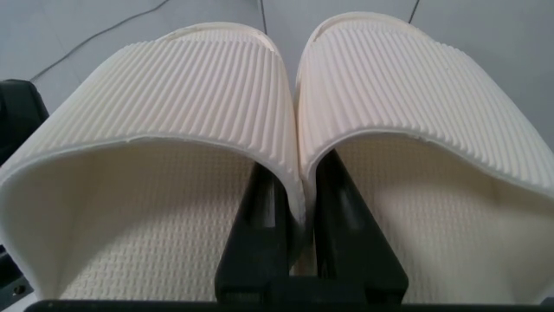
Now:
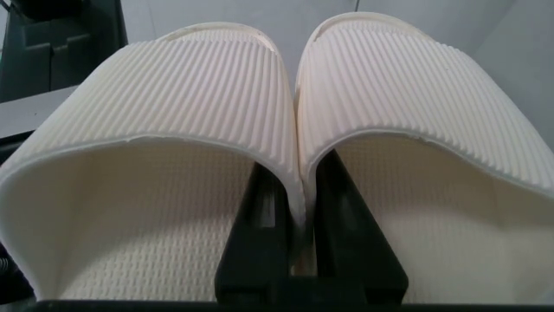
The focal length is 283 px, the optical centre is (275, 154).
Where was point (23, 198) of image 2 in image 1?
on the gripper
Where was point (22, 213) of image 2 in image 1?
on the gripper
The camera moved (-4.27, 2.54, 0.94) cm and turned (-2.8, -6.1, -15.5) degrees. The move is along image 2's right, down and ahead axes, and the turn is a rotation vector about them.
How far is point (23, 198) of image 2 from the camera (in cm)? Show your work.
Match in image 1: it moves with the camera, so can't triangulate
Depth ≈ 9.5 cm
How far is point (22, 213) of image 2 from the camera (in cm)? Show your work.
Match in image 1: it moves with the camera, so can't triangulate
Depth ≈ 9.7 cm
